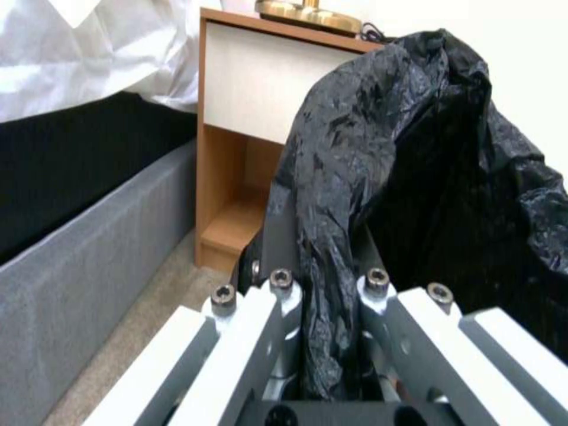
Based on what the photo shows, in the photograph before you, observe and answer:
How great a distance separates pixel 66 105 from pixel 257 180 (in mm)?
645

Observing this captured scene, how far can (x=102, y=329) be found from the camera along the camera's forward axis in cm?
50.4

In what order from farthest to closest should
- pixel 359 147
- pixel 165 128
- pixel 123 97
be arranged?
pixel 165 128
pixel 123 97
pixel 359 147

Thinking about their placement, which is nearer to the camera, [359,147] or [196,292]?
[359,147]

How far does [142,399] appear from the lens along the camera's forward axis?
61mm

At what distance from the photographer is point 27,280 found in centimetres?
35.7

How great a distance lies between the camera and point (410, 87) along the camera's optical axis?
0.150 meters

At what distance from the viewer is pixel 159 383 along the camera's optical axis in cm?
6.4

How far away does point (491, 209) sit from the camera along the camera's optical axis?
191mm

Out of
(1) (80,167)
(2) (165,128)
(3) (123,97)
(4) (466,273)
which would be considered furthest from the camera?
(2) (165,128)

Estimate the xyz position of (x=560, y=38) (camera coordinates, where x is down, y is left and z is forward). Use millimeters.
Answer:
(-305, -658, 677)

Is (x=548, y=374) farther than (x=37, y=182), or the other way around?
(x=37, y=182)

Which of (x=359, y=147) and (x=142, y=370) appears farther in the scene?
(x=359, y=147)

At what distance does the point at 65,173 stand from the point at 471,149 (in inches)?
19.79

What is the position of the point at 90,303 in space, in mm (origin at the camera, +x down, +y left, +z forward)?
(113, 311, 464)

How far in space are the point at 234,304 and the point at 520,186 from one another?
193 millimetres

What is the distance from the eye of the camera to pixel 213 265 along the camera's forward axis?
2.383 ft

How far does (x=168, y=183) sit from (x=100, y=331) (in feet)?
0.869

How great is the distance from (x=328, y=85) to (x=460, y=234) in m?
0.135

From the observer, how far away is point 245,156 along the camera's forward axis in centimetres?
92.3

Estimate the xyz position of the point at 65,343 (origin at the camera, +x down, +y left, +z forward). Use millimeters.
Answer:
(148, 321, 423)

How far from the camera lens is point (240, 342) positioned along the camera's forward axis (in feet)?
0.233
